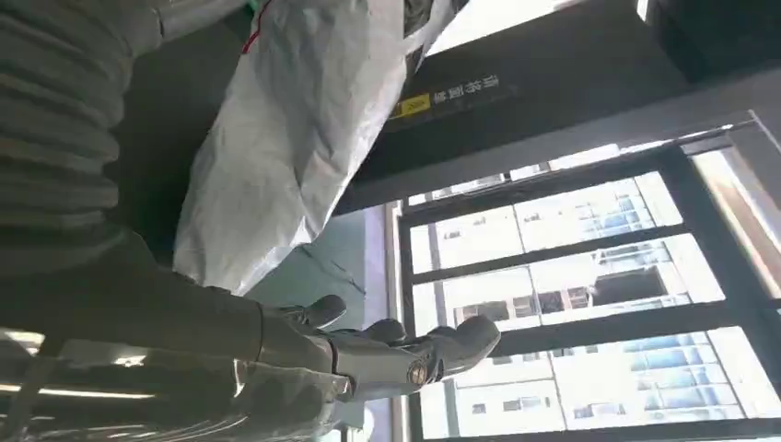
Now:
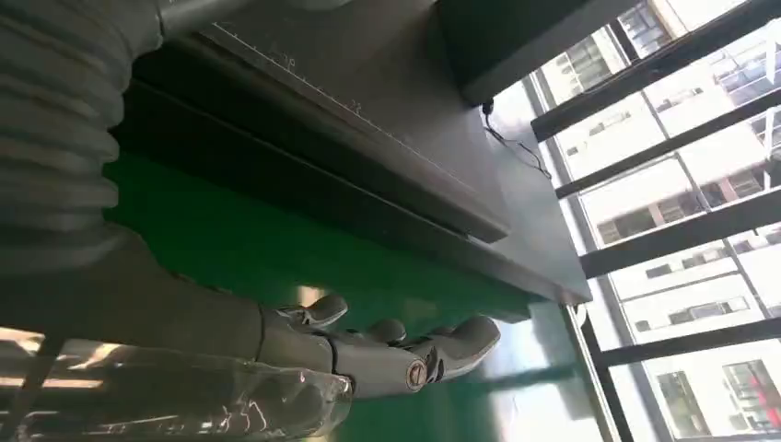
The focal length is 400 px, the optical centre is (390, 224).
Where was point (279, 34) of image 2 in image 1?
out of view
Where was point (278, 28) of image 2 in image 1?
out of view
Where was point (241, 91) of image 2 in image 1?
out of view
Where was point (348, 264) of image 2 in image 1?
out of view
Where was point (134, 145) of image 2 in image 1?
out of view
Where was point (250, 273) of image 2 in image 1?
out of view
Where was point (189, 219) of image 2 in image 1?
out of view
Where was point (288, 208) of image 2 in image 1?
out of view
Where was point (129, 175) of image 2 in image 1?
out of view
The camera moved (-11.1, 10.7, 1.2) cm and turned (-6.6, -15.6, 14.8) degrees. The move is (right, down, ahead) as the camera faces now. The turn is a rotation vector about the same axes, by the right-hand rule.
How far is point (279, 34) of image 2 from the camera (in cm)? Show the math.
Match in image 1: out of view, so can't triangulate
Depth by eye ≈ 20.9 cm
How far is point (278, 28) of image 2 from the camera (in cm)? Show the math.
Match in image 1: out of view, so can't triangulate
Depth by eye ≈ 21.0 cm
